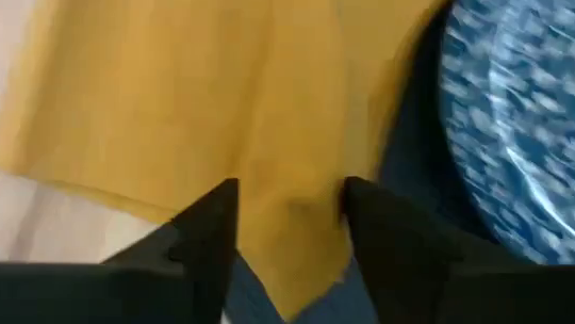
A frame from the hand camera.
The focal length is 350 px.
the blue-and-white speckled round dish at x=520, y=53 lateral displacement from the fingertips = 12.0 centimetres right
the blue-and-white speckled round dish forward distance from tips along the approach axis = 8.0 centimetres
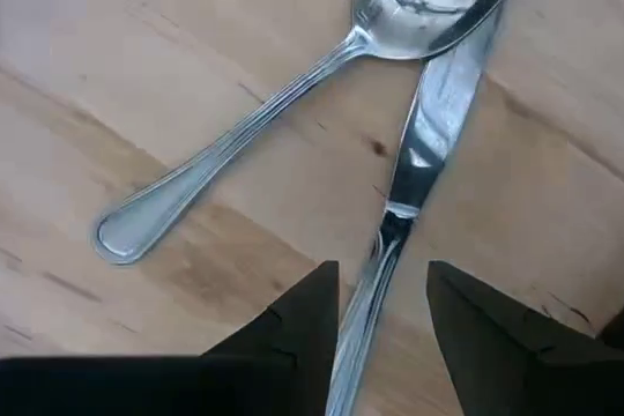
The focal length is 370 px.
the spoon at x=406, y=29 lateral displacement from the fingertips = 0.9 centimetres right
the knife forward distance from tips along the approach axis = 3.9 centimetres
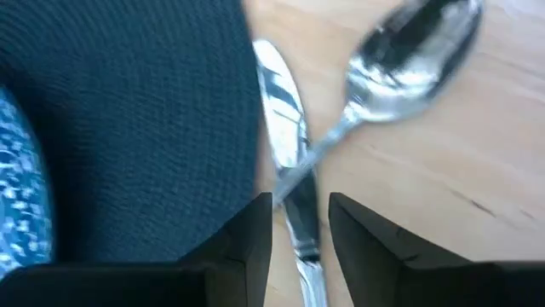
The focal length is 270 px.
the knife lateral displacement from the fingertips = 0.6 centimetres left
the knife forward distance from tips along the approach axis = 4.3 centimetres
